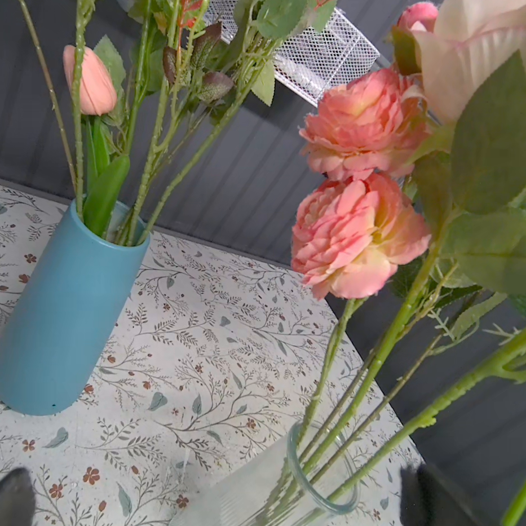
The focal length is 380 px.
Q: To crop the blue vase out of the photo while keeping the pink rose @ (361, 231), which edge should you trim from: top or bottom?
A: bottom
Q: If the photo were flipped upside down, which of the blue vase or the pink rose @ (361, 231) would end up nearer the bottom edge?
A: the pink rose
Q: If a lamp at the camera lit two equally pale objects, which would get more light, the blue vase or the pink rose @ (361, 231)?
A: the pink rose
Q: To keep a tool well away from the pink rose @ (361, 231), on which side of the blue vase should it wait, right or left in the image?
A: left
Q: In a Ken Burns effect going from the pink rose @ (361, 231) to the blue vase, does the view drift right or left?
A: left
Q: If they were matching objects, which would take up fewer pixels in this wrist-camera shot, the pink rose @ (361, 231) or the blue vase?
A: the blue vase
